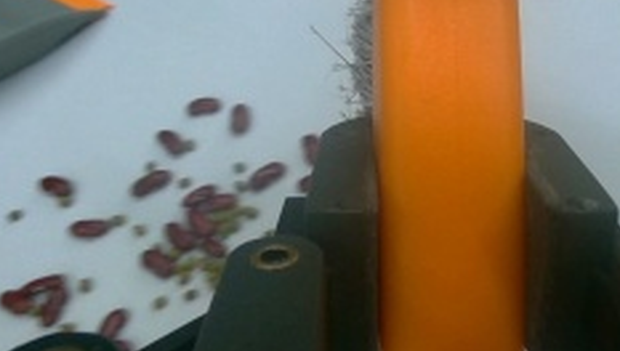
From the lens, the spot at pixel [520, 168] is about 83 mm away.
Going straight from the spot at pixel [190, 67] to the spot at pixel [520, 168] covers 244 mm.
Measured from the camera, the spot at pixel [83, 208] is 265 mm away.
Seen from the camera, the spot at pixel [190, 67] lies at a depth of 303 mm.
Looking through the camera, the spot at pixel [211, 41] is about 312 mm away.
A straight line from the spot at pixel [616, 78] to the spot at pixel [83, 208] would be 251 mm long.
The spot at pixel [616, 78] is at a depth of 259 mm.
